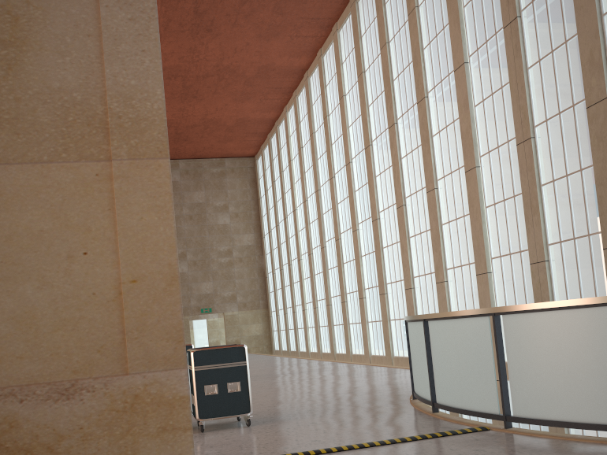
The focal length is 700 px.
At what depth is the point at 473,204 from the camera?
76.2 ft

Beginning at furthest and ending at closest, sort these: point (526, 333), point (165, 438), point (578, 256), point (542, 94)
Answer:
point (542, 94)
point (578, 256)
point (526, 333)
point (165, 438)

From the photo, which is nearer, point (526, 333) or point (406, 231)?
point (526, 333)

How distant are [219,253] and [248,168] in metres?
8.12

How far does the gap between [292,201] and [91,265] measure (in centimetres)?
4277

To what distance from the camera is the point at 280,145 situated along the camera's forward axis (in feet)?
173

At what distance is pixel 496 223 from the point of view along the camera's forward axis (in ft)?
72.5

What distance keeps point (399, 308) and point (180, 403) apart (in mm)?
24719

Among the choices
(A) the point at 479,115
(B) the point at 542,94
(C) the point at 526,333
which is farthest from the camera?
(A) the point at 479,115

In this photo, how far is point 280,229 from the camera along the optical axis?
5494cm

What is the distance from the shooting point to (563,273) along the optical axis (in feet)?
61.2

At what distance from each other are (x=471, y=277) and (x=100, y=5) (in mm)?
18901

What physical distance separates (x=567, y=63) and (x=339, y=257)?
870 inches

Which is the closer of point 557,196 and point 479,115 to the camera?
point 557,196

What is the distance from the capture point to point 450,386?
36.9 feet

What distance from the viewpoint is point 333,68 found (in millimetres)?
38614

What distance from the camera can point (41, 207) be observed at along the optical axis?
21.9 feet

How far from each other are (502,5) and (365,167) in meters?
14.0

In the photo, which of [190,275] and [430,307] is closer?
[430,307]

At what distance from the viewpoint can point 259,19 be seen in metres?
36.0

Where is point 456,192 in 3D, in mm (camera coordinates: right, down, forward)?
(5404, -1233, 24762)

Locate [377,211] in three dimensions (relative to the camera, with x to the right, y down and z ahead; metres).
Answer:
(3.43, -0.74, 32.53)

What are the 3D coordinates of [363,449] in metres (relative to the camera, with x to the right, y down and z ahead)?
(0.82, 3.04, 9.34)
